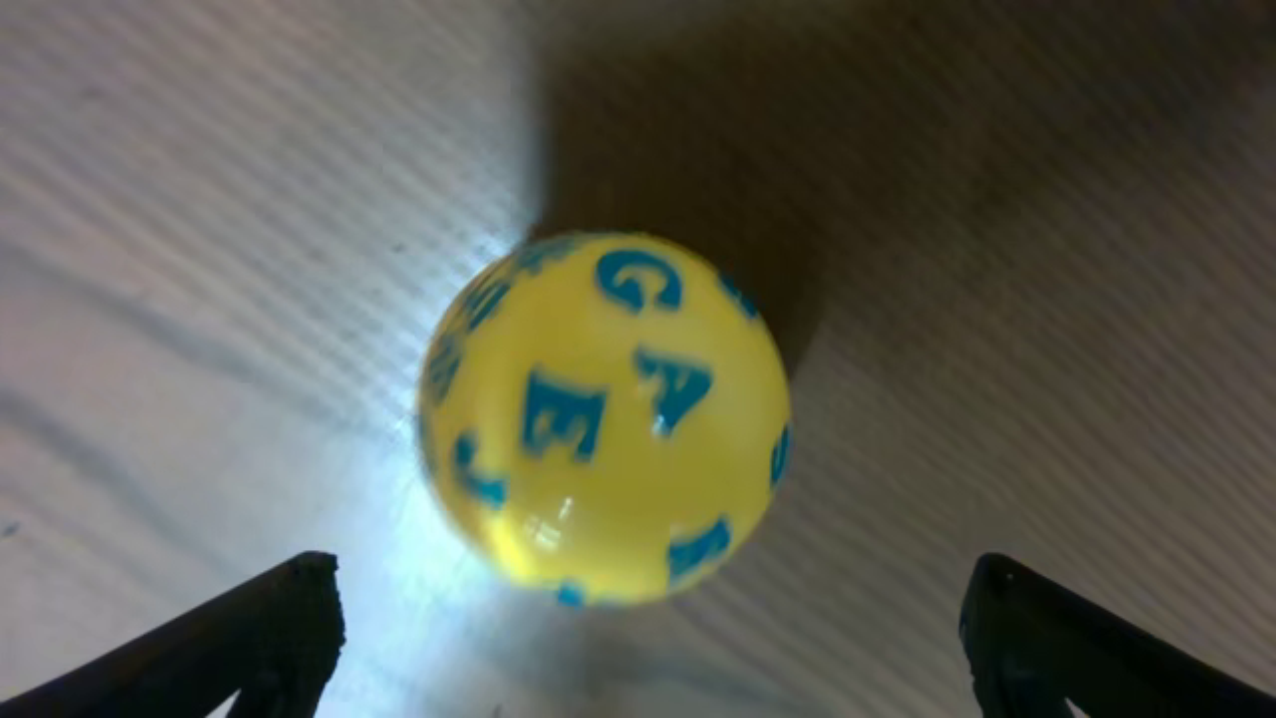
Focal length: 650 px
[request] How wide is the yellow ball from the gripper's point of view?
[reply] around 5.8 cm
[request] please estimate depth for the yellow ball
[reply] around 8.9 cm
